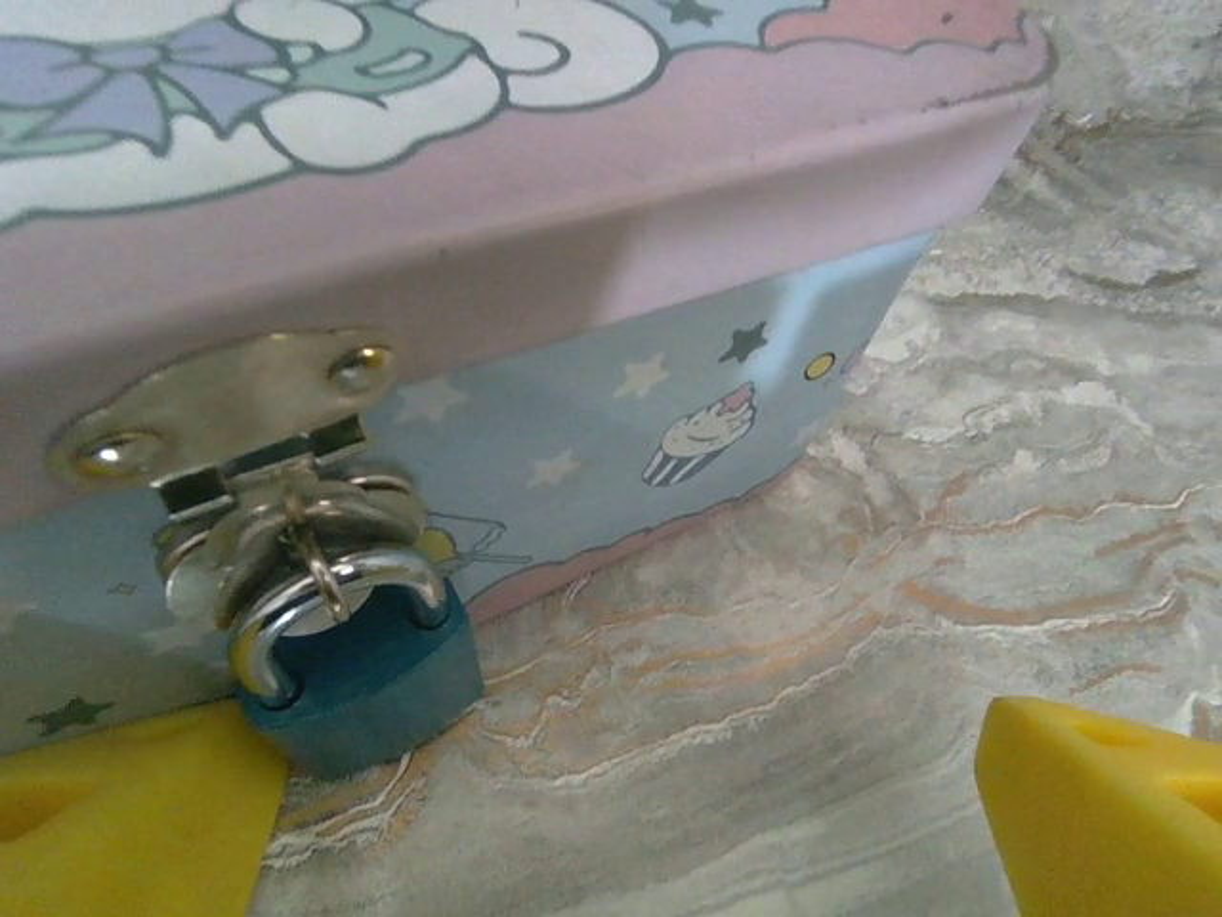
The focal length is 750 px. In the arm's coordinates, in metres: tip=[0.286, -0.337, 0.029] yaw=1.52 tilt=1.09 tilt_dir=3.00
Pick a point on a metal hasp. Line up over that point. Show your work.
Metal hasp: pixel (231, 409)
Going straight down, the gripper lands at: (617, 765)
Error right in the picture ≈ -0.036 m
Error up in the picture ≈ 0.007 m
Picture right, in the arm's axes = (cos(yaw), sin(yaw)) = (cos(1.52), sin(1.52)) = (0.051, 0.999)
Picture up, in the arm's axes = (-sin(yaw), cos(yaw)) = (-0.999, 0.051)
Move = error right × picture right + error up × picture up = -0.036 × (0.051, 0.999) + 0.007 × (-0.999, 0.051) = (-0.009, -0.036) m
Goal = tip + move = (0.286, -0.337) + (-0.009, -0.036) = (0.277, -0.373) m
Length of the move = √((-0.009)² + (-0.036)²) = 0.037 m
Lined up to begin with (within 0.02 m)? 0.037 ≥ 0.02, so no
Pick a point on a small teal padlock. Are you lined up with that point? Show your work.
Small teal padlock: pixel (365, 677)
Going straight down, the gripper lands at: (617, 765)
Error right in the picture ≈ -0.030 m
Error up in the picture ≈ 0.001 m
Picture right, in the arm's axes = (cos(yaw), sin(yaw)) = (cos(1.52), sin(1.52)) = (0.051, 0.999)
Picture up, in the arm's axes = (-sin(yaw), cos(yaw)) = (-0.999, 0.051)
Move = error right × picture right + error up × picture up = -0.030 × (0.051, 0.999) + 0.001 × (-0.999, 0.051) = (-0.003, -0.030) m
Goal = tip + move = (0.286, -0.337) + (-0.003, -0.030) = (0.283, -0.367) m
Length of the move = √((-0.003)² + (-0.030)²) = 0.030 m
Lined up (within 0.02 m)? 0.030 ≥ 0.02, so no
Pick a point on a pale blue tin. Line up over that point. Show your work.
Pale blue tin: pixel (631, 383)
Going straight down, the gripper lands at: (617, 765)
Error right in the picture ≈ -0.005 m
Error up in the picture ≈ 0.027 m
Picture right, in the arm's axes = (cos(yaw), sin(yaw)) = (cos(1.52), sin(1.52)) = (0.051, 0.999)
Picture up, in the arm's axes = (-sin(yaw), cos(yaw)) = (-0.999, 0.051)
Move = error right × picture right + error up × picture up = -0.005 × (0.051, 0.999) + 0.027 × (-0.999, 0.051) = (-0.027, -0.004) m
Goal = tip + move = (0.286, -0.337) + (-0.027, -0.004) = (0.259, -0.341) m
Length of the move = √((-0.027)² + (-0.004)²) = 0.027 m
Lined up to begin with (within 0.02 m)? 0.027 ≥ 0.02, so no
